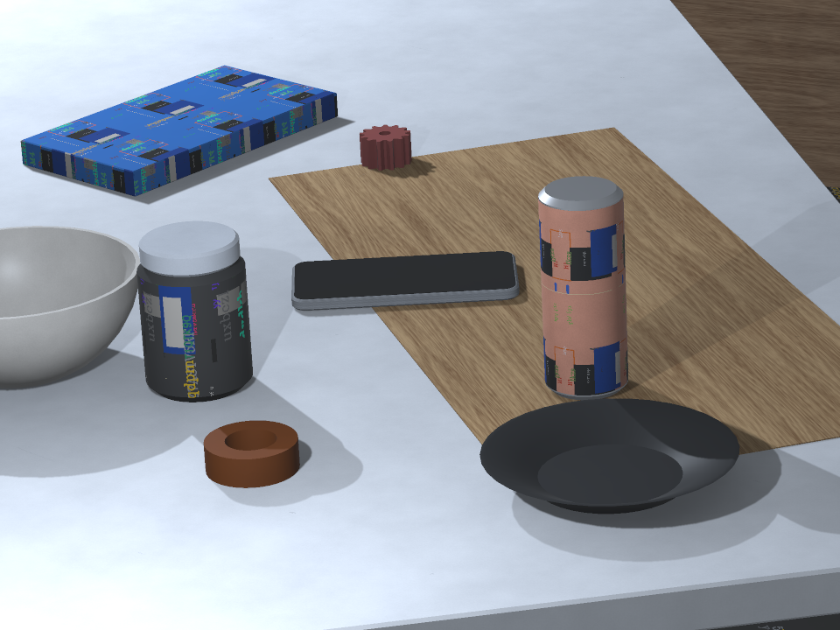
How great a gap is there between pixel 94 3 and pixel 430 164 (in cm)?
54.4

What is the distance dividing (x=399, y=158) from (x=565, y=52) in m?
0.298

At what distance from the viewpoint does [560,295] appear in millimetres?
2165

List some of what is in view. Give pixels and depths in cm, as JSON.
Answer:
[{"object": "phone", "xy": [404, 281], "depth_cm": 237.2}, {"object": "gear", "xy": [385, 147], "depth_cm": 260.2}]

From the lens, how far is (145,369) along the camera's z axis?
7.323 ft

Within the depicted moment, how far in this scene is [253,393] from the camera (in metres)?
2.229

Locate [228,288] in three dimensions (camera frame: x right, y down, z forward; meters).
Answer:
(-0.121, -0.017, 2.195)

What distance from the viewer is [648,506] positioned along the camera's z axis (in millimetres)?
2033

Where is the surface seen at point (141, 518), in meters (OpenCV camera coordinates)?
(-0.166, 0.121, 2.063)

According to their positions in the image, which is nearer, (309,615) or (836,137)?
(309,615)

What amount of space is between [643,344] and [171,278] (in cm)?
31.7

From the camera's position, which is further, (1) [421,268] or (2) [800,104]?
(2) [800,104]

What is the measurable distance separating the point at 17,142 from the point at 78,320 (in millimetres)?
532

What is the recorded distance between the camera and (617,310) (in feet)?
7.131

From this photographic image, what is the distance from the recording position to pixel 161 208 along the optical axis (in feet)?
8.381

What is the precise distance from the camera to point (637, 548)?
1.994 m

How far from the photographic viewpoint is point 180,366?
2205 millimetres

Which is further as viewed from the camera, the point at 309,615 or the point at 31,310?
the point at 31,310
